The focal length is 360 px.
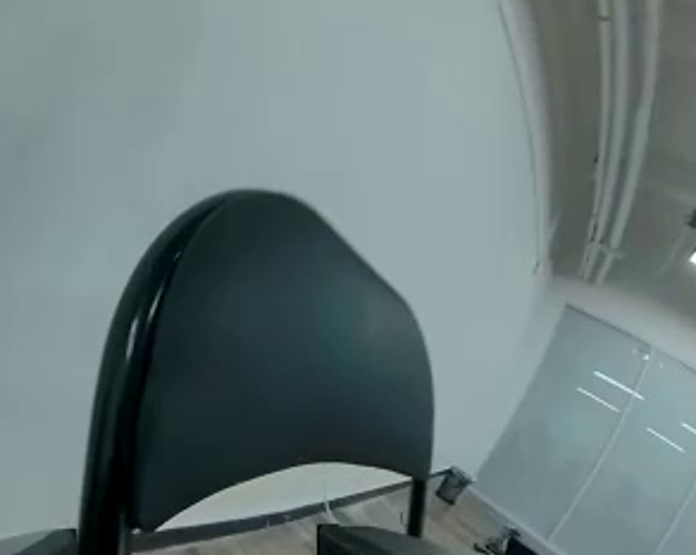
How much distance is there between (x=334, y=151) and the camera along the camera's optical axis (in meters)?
0.729

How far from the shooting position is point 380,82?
2.586 ft

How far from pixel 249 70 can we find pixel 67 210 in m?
0.341

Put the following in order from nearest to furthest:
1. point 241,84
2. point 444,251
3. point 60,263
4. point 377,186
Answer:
point 60,263 → point 241,84 → point 377,186 → point 444,251

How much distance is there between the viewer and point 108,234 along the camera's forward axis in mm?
423

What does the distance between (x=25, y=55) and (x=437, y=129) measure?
3.186ft

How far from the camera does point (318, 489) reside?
4.074 feet

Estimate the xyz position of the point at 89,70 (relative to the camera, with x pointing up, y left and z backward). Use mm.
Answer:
(273, 279, -345)

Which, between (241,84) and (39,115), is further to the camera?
(241,84)

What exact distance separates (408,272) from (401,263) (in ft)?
0.229

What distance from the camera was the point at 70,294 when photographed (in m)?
0.394

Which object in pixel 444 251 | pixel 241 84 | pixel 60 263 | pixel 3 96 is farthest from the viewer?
pixel 444 251

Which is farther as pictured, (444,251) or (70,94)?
(444,251)

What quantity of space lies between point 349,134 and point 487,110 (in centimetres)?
81.9

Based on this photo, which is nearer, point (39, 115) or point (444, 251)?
point (39, 115)

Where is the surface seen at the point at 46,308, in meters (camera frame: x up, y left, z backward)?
(-0.024, 0.395, -0.368)

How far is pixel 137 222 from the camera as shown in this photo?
453mm

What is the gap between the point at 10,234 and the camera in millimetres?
315

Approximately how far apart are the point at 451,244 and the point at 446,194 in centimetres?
21.4

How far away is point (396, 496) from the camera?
1919mm

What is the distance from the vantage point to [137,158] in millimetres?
429

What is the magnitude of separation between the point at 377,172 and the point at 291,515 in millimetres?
1158

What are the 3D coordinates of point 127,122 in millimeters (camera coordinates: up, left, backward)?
(218, 263, -404)
